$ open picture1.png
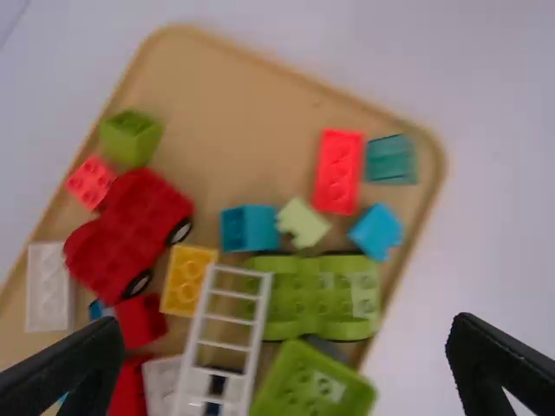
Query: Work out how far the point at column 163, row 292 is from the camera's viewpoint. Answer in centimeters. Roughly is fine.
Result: 26
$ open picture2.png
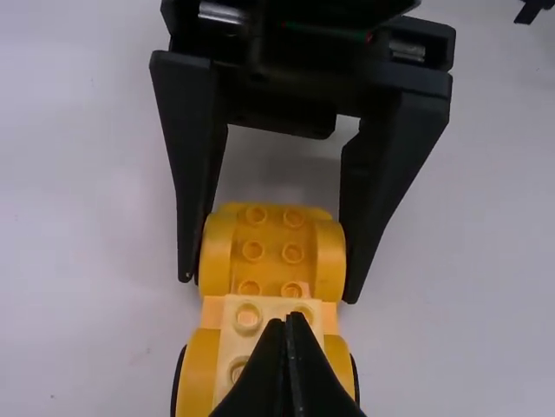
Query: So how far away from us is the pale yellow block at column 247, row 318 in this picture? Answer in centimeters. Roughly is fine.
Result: 11
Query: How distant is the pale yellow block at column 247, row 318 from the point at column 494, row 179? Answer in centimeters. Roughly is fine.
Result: 17
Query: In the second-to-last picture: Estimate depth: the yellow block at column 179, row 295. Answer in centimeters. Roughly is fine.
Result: 24
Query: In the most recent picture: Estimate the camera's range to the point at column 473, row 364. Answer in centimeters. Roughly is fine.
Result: 14
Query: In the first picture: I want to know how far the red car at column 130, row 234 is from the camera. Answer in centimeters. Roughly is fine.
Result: 24
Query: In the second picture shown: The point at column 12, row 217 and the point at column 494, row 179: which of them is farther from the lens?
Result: point at column 494, row 179
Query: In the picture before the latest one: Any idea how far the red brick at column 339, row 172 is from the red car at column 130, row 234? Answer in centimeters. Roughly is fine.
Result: 16
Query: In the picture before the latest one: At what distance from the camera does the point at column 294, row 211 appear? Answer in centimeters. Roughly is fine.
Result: 23
